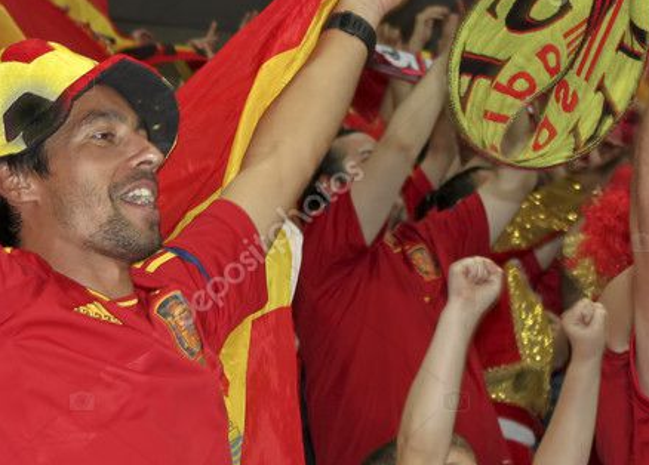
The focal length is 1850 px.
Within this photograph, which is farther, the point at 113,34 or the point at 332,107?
the point at 113,34

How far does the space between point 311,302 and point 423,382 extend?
145 cm

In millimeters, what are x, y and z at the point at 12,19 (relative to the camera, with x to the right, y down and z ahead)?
(-833, -569, 4935)

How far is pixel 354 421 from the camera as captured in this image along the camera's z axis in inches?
185

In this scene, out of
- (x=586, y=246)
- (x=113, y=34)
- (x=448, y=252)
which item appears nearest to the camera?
(x=586, y=246)

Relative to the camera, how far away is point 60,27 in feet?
16.2

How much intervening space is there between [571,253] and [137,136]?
1.72 meters

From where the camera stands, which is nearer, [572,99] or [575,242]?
[572,99]

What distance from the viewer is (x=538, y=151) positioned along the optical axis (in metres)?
3.49

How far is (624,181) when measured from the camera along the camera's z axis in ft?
14.8

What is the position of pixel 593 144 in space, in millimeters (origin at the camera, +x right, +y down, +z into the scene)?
(494, -161, 3468)

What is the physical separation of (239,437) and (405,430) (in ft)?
1.41

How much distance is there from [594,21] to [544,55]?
4.4 inches

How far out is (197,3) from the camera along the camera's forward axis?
376 inches

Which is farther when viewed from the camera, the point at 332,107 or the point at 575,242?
the point at 575,242

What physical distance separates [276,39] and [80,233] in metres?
0.90

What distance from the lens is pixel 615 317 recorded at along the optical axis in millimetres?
3616

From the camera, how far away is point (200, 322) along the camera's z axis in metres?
2.86

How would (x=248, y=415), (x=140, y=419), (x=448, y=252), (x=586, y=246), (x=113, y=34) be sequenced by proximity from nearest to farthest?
1. (x=140, y=419)
2. (x=248, y=415)
3. (x=586, y=246)
4. (x=448, y=252)
5. (x=113, y=34)

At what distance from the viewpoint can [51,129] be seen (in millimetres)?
2816

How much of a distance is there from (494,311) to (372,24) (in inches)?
92.3

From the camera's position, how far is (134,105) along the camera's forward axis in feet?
9.57

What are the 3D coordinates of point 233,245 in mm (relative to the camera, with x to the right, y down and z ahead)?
(-145, 20, 2949)
